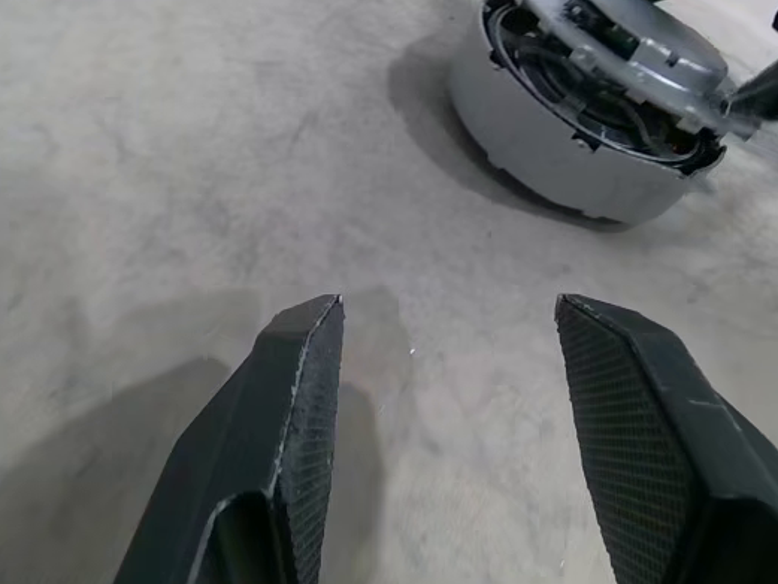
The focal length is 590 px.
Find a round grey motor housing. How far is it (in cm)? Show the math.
Pixel: (589, 93)
Endpoints: (472, 22), (708, 169)
Apparent size = sqrt((708 - 472)^2 + (169 - 22)^2) = 278 px
Real size: about 8.8 cm
Depth = focal length * real size / apparent size = 590 * 8.8 / 278 = 18.7 cm
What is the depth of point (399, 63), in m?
0.201
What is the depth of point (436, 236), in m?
0.158
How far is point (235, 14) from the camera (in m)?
0.184
